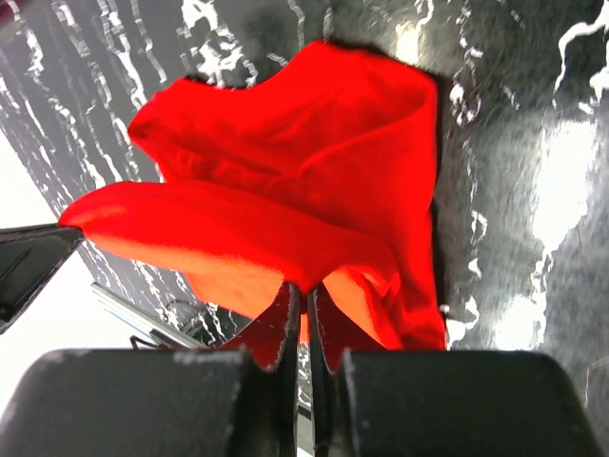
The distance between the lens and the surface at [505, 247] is 20.8 cm.
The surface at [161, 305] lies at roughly 60.3 cm from the camera.
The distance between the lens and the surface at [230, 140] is 27.4 cm.
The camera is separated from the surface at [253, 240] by 18.0 cm.
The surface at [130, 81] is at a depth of 31.3 cm.
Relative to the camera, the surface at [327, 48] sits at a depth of 19.5 cm.
